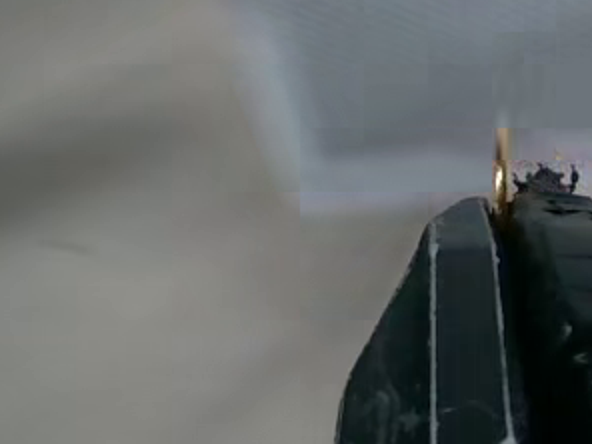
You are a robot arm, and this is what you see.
1. Which is further into the scene, pixel column 553, row 323 or pixel column 301, row 29?
Pixel column 301, row 29
2. Which is further into the scene, pixel column 347, row 429 or pixel column 315, row 29?
Pixel column 315, row 29
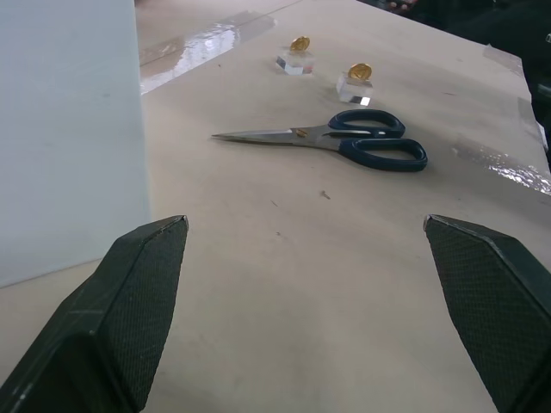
3. Which is further into the scene, pixel column 116, row 137 or pixel column 164, row 92?
Pixel column 164, row 92
4. Which is further into the scene, pixel column 323, row 150 or pixel column 126, row 127?
Pixel column 323, row 150
